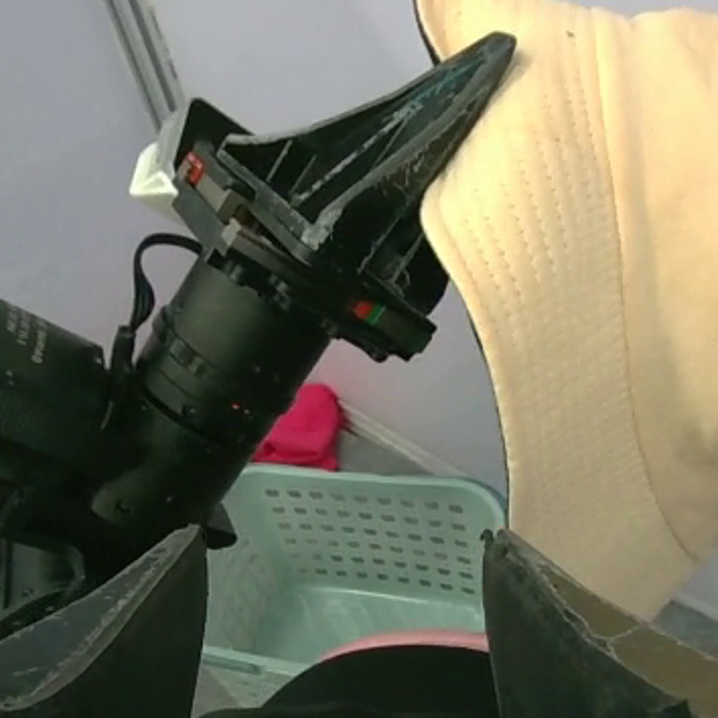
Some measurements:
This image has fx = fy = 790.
### With 200 millimetres more along my pointing direction, would I still be short of the cream hat?
nope

### Which direction and how far sideways to align the fingertips with the cream hat? [mm] Number only. Positive means left.
-108

